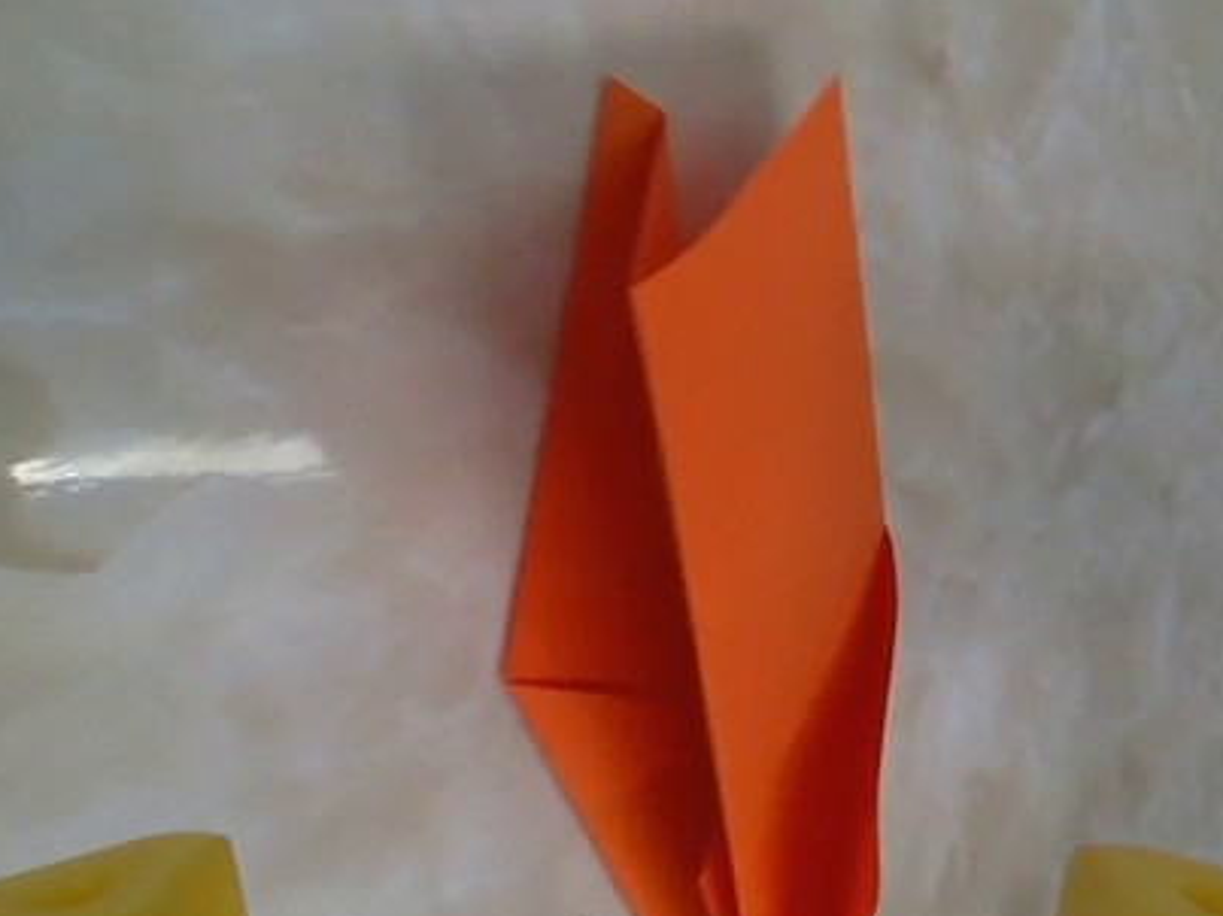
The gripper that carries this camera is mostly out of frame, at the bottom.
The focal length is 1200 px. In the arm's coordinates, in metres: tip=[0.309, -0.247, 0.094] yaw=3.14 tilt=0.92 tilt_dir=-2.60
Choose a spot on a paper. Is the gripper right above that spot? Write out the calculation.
Paper: pixel (723, 605)
Going straight down, the gripper lands at: (169, 723)
Error right in the picture ~ 0.063 m
Error up in the picture ~ 0.011 m
Picture right, in the arm's axes = (cos(yaw), sin(yaw)) = (cos(3.14), sin(3.14)) = (-1.000, 0.002)
Picture up, in the arm's axes = (-sin(yaw), cos(yaw)) = (-0.002, -1.000)
Move = error right * picture right + error up * picture up = 0.063 * (-1.000, 0.002) + 0.011 * (-0.002, -1.000) = (-0.063, -0.011) m
Goal = tip + move = (0.309, -0.247) + (-0.063, -0.011) = (0.246, -0.258) m
Length of the move = sqrt((-0.063)**2 + (-0.011)**2) = 0.064 m
Lined up (within 0.02 m)? 0.064 >= 0.02, so no
